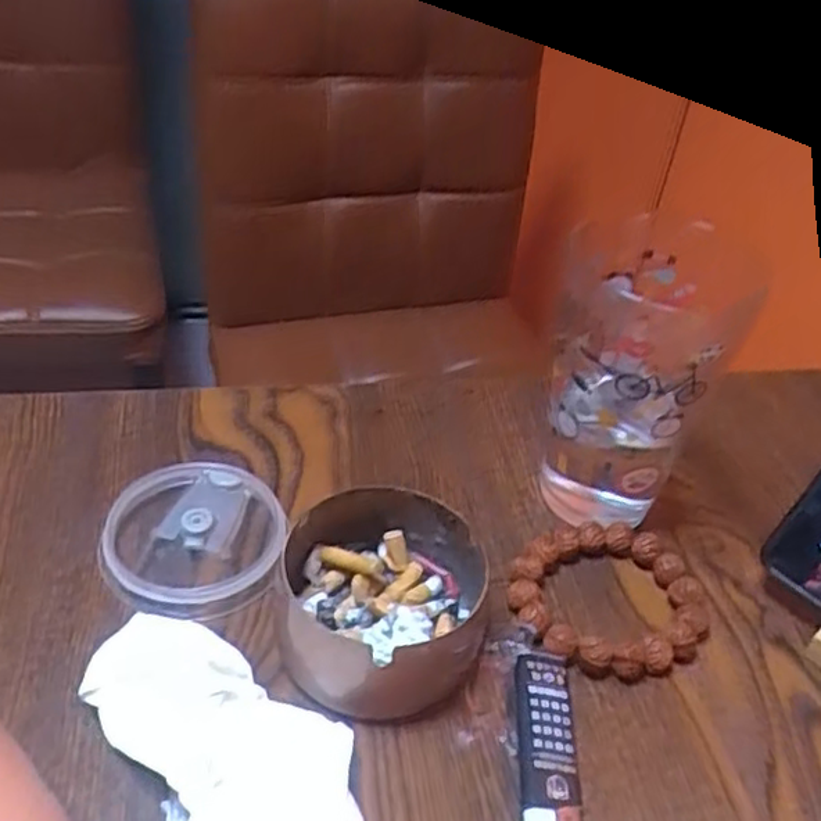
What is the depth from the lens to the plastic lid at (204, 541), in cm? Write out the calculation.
Opposite edges: (99, 538), (286, 538)
True size across the line of sight ≈ 8.7 cm
Size in the image = 286 − 99 = 187 px
Focal length ≈ 860 px
Distance = focal length × true size ÷ size in the image = 860 × 8.7 ÷ 187 = 40.0 cm
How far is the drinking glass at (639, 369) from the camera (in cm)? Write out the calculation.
Opposite edges: (676, 218), (623, 524)
True size across the line of sight ≈ 15.1 cm
Size in the image = √((676 − 623)² + (524 − 218)²) = 311 px
Distance = focal length × true size ÷ size in the image = 860 × 15.1 ÷ 311 = 41.8 cm
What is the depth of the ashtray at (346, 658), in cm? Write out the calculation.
Opposite edges: (384, 486), (384, 722)
True size across the line of sight ≈ 9.9 cm
Size in the image = 722 − 486 = 236 px
Distance = focal length × true size ÷ size in the image = 860 × 9.9 ÷ 236 = 36.1 cm
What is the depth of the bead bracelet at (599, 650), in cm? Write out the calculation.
Opposite edges: (506, 603), (706, 603)
True size across the line of sight ≈ 9.2 cm
Size in the image = 706 − 506 = 200 px
Distance = focal length × true size ÷ size in the image = 860 × 9.2 ÷ 200 = 39.6 cm
